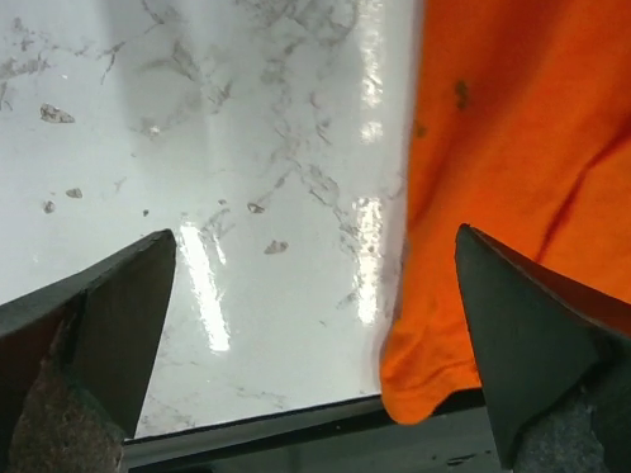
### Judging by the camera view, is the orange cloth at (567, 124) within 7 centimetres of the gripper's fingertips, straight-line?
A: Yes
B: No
B: No

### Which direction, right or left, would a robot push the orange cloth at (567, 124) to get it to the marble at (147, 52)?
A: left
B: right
A: left

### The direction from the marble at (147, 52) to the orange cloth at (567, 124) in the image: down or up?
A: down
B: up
A: down

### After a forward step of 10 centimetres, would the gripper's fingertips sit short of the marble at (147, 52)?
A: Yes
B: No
B: No

